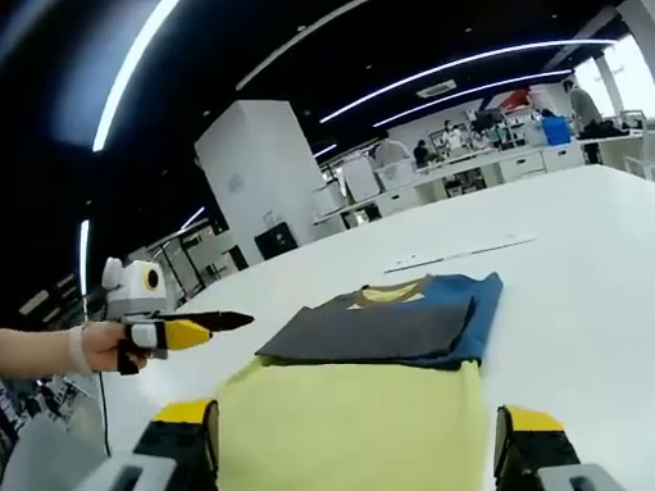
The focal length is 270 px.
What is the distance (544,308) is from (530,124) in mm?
2785

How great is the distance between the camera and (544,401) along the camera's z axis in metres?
0.12

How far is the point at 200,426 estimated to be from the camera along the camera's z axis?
0.07 m

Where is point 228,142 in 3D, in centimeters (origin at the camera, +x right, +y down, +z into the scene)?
(-119.6, -125.5, 294.9)

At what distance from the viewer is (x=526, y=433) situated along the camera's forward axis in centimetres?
5.6

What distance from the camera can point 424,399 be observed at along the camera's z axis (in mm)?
186

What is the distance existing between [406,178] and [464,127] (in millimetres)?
4009

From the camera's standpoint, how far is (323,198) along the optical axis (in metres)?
2.75

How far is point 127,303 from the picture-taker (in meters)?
0.24

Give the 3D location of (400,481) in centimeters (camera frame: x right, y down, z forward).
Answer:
(4.5, 15.4, 12.2)

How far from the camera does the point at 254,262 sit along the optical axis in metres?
3.31

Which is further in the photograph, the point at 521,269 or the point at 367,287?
the point at 367,287

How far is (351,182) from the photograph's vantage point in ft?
8.32

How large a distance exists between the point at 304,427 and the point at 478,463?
0.16m

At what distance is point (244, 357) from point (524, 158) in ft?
7.58

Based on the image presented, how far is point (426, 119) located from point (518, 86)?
8.106 ft

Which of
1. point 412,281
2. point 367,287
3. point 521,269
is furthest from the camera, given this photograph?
point 367,287

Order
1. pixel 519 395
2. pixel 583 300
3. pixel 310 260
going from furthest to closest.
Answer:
pixel 310 260 > pixel 583 300 > pixel 519 395

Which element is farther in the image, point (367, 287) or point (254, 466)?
point (367, 287)

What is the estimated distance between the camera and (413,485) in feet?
0.38

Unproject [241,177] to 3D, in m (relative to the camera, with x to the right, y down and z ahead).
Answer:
(-1.015, -0.816, 3.019)

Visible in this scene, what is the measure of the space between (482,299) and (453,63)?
5125mm

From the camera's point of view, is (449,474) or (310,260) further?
(310,260)
